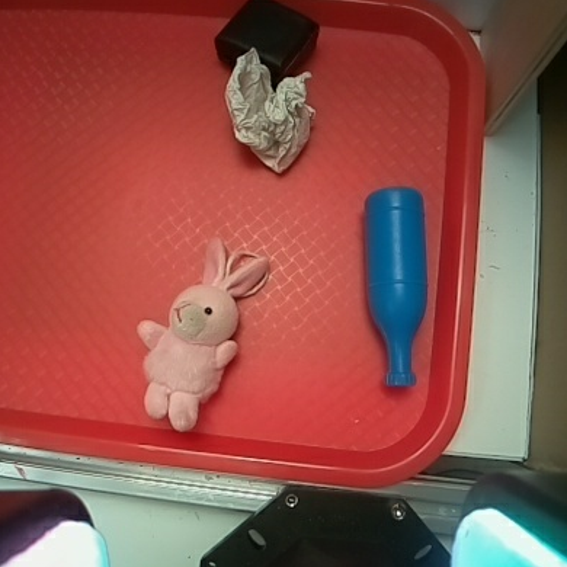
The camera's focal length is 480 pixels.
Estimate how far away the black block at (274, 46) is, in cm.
28.2
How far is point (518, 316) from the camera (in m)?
0.28
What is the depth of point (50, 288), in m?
0.29
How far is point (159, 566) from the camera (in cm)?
27.4
